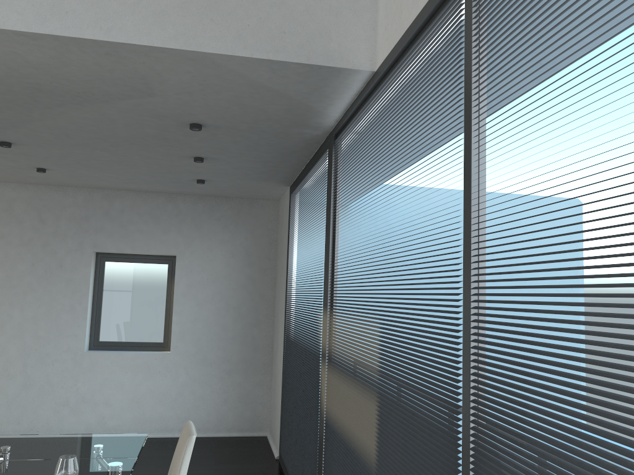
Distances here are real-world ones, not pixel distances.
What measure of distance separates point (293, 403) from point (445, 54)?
348 centimetres

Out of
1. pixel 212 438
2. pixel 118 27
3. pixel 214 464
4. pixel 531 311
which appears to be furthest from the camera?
pixel 212 438

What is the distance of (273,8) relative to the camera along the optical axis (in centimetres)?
264

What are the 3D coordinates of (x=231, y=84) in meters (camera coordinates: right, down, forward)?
(-0.46, -0.82, 2.94)

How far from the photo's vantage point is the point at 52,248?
5987 mm

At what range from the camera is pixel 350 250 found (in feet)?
10.2

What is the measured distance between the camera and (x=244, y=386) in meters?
6.23

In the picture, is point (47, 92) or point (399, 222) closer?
point (399, 222)

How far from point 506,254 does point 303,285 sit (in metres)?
3.25

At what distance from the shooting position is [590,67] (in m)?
1.11

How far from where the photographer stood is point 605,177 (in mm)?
1063

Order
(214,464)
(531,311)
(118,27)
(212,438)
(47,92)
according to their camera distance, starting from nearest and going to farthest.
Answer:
(531,311) < (118,27) < (47,92) < (214,464) < (212,438)

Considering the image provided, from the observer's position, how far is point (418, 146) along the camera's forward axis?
2082mm

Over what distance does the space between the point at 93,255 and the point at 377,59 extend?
4.55 metres

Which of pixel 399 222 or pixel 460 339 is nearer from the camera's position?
pixel 460 339

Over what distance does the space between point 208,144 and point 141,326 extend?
3.00 m

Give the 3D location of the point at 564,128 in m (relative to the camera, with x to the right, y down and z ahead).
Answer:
(0.54, -0.24, 1.20)

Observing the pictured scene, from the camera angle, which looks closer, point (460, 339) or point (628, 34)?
point (628, 34)

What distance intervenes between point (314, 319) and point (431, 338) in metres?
2.11

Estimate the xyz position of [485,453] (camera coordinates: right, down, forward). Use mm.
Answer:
(447, 574, 1456)

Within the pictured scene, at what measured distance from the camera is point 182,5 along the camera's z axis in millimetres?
2553

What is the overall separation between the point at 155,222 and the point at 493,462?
17.7 feet

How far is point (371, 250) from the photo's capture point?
8.84 ft
